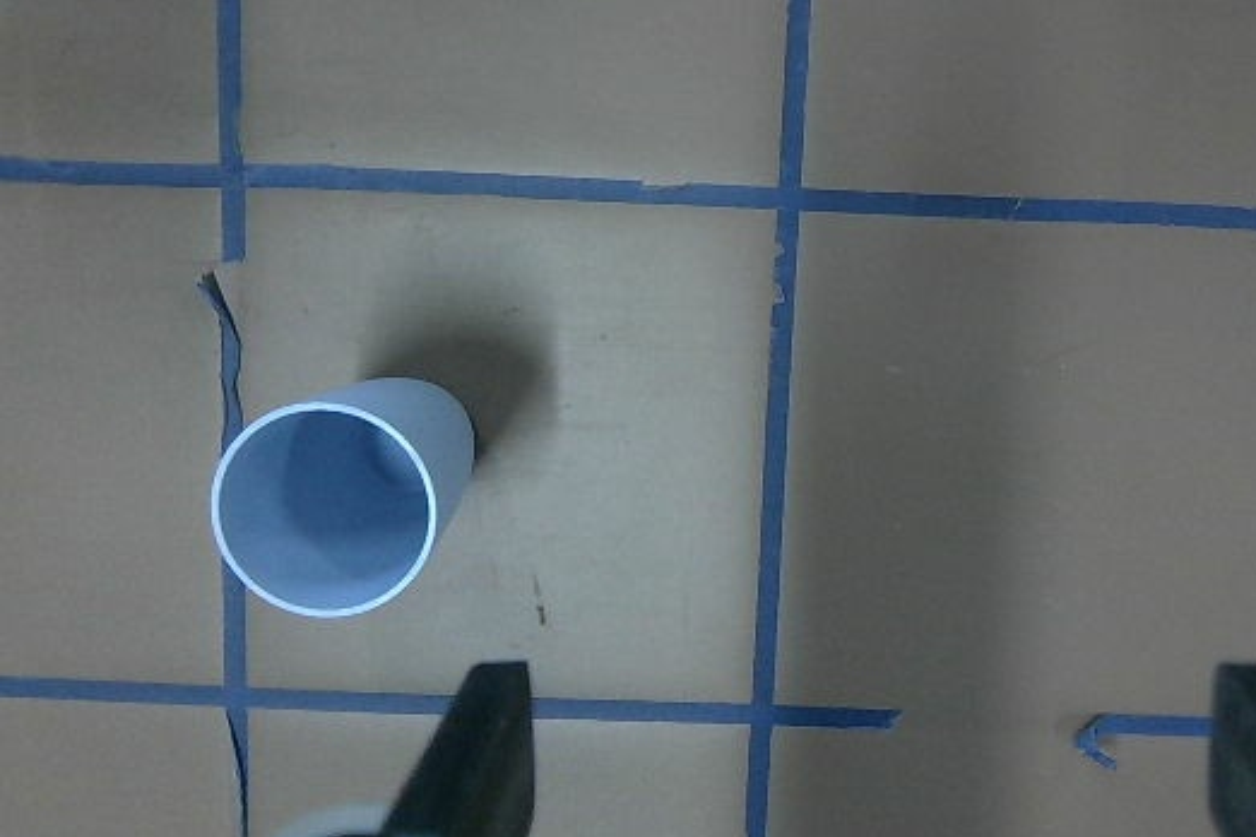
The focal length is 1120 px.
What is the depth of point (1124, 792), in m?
0.52
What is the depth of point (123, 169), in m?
0.48
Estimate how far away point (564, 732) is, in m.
0.51
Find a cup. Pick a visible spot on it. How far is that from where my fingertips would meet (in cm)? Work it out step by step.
Where the fingertips would meet: at (862, 690), depth ≈ 16.0 cm
Cup: at (340, 489), depth ≈ 47.0 cm
Ahead = object depth - fingertip depth = 47.0 - 16.0 = 31.0 cm
Right of the fingertips ≈ -19.6 cm
Down from the fingertips ≈ 2.6 cm
Straight-line distance = √(ahead² + right² + down²) = √(31.0² + (-19.6)² + 2.6²) = 36.8 cm
